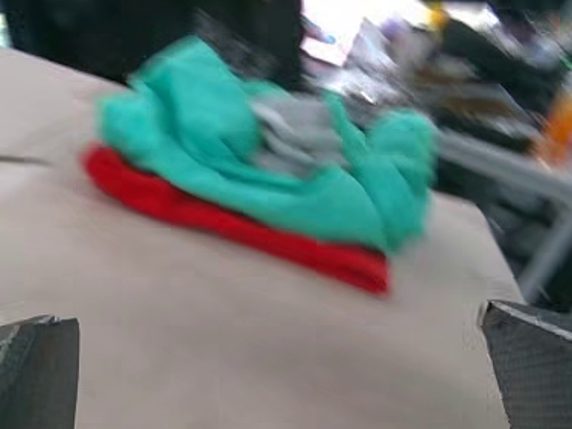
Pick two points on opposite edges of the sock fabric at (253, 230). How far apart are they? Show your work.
True span ~ 20.4 cm
Opposite edges: (84, 164), (387, 282)
Span in the image = sqrt((387 - 84)**2 + (282 - 164)**2) = 325 px
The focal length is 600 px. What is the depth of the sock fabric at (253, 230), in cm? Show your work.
Distance from the camera = focal length * true span / span in the image = 600 * 20.4 / 325 = 37.7 cm
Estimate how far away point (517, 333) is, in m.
0.09
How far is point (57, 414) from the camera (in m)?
0.09
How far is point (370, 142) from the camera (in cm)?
41.6
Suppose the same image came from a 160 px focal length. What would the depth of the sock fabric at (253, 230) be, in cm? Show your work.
Distance from the camera = focal length * true span / span in the image = 160 * 20.4 / 325 = 10.0 cm
